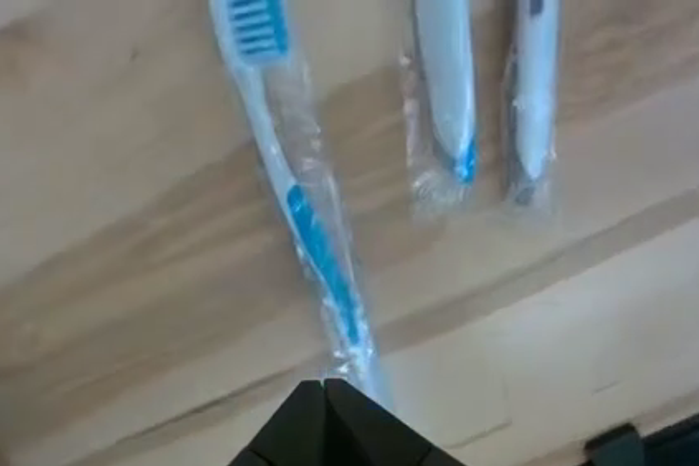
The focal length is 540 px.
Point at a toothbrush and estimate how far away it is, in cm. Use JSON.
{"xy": [445, 104], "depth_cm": 15.0}
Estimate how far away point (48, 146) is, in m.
0.142
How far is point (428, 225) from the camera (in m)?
0.178
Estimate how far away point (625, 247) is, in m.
0.202
